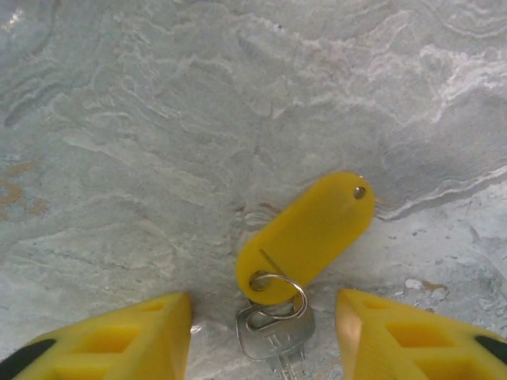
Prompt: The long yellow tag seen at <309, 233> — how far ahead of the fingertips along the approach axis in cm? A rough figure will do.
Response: 1

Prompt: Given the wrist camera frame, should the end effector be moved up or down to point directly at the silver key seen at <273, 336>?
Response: down

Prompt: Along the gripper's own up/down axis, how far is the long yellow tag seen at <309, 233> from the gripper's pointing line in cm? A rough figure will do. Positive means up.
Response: 2

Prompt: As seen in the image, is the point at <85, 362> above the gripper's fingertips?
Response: no

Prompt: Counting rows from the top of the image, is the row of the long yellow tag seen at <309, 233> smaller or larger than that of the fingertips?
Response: smaller

